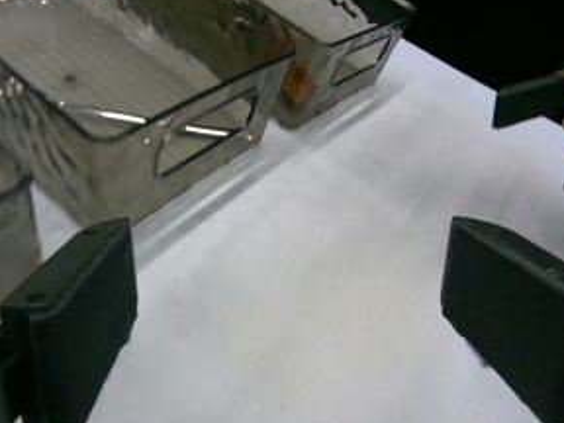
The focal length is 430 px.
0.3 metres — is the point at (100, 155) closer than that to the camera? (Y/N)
Y

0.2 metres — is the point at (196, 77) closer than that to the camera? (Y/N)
N

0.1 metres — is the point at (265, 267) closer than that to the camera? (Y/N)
N

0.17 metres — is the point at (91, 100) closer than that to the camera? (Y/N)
N

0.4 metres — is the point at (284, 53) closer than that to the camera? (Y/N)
Y

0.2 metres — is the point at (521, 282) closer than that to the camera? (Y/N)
Y

